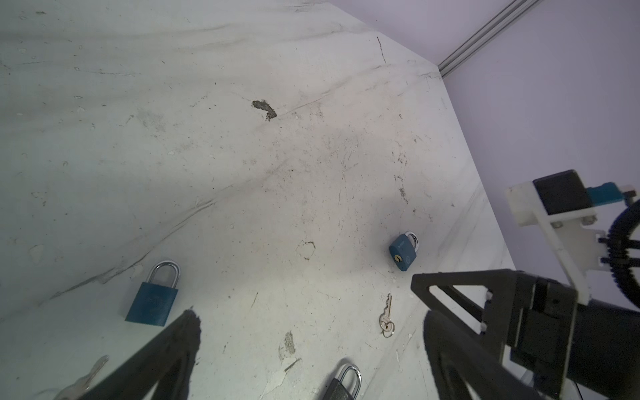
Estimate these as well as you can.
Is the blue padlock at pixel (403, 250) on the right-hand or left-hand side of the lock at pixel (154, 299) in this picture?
right

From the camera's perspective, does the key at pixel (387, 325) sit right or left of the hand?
right

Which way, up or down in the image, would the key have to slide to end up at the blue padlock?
up

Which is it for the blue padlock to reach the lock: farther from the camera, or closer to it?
closer

